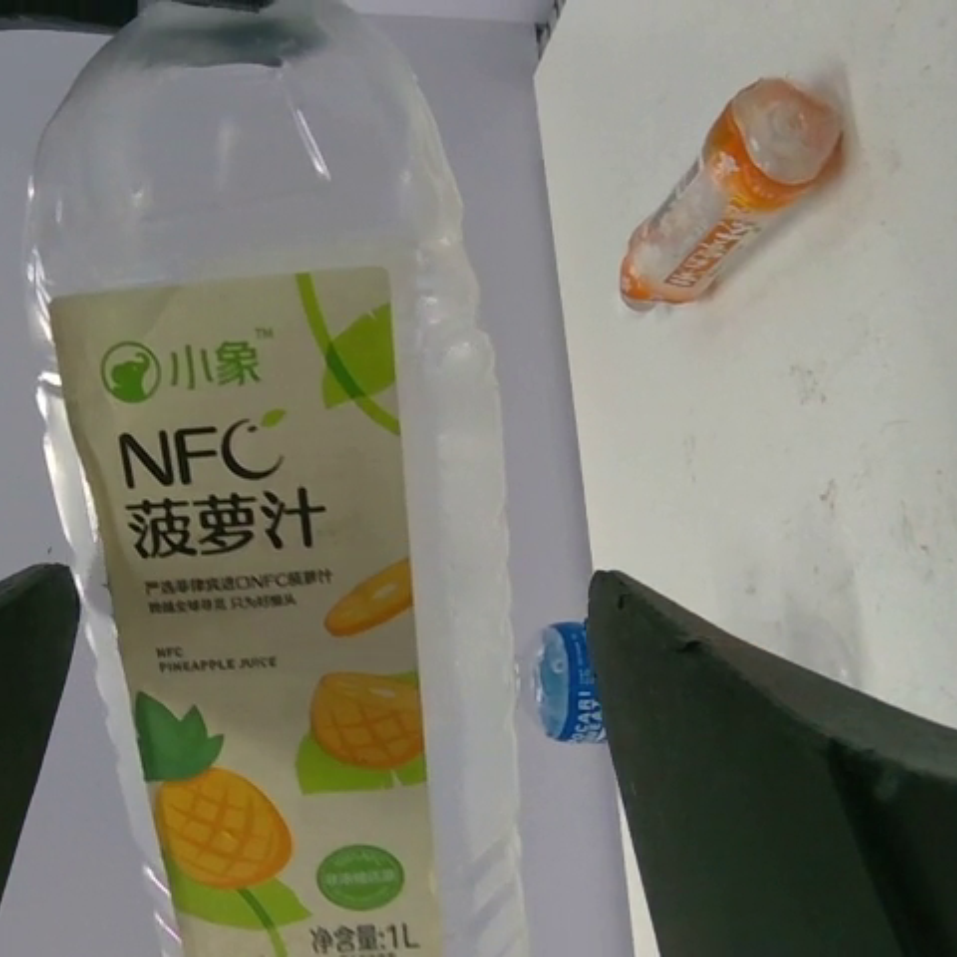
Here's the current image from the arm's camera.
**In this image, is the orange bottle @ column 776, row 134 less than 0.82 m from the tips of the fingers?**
Yes.

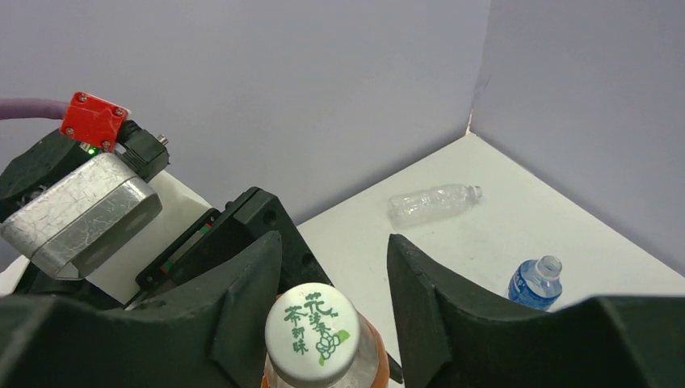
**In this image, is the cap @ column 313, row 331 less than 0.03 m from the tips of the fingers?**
No.

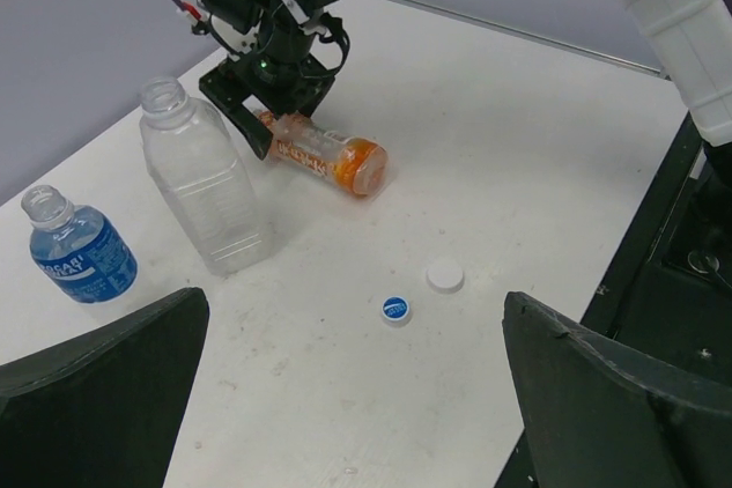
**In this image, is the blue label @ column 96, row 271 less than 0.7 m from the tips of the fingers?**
Yes.

